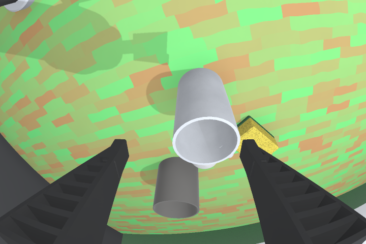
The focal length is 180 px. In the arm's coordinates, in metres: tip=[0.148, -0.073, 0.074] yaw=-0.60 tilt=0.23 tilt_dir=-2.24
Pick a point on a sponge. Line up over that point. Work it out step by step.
Sponge: at (257, 133)
Where the gripper would land: (186, 55)
Offset right in the picture ≈ 0.119 m
Offset up in the picture ≈ -0.114 m
Picture right, in the arm's axes = (cos(yaw), sin(yaw)) = (cos(-0.60), sin(-0.60)) = (0.825, -0.565)
Picture up, in the arm's axes = (-sin(yaw), cos(yaw)) = (0.565, 0.825)
Move = offset right × picture right + offset up × picture up = 0.119 × (0.825, -0.565) + (-0.114) × (0.565, 0.825) = (0.034, -0.161) m
Target = tip + move = (0.148, -0.073) + (0.034, -0.161) = (0.182, -0.234) m
Distance to move = √(0.034² + (-0.161)²) = 0.165 m
Lined up before moving (within 0.02 m)? 0.165 ≥ 0.02, so no
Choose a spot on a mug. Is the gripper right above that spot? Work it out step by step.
Mug: at (202, 104)
Where the gripper would land: (186, 55)
Offset right in the picture ≈ 0.017 m
Offset up in the picture ≈ -0.018 m
Picture right, in the arm's axes = (cos(yaw), sin(yaw)) = (cos(-0.60), sin(-0.60)) = (0.825, -0.565)
Picture up, in the arm's axes = (-sin(yaw), cos(yaw)) = (0.565, 0.825)
Move = offset right × picture right + offset up × picture up = 0.017 × (0.825, -0.565) + (-0.018) × (0.565, 0.825) = (0.004, -0.024) m
Target = tip + move = (0.148, -0.073) + (0.004, -0.024) = (0.152, -0.097) m
Distance to move = √(0.004² + (-0.024)²) = 0.024 m
Lined up (within 0.02 m)? 0.024 ≥ 0.02, so no
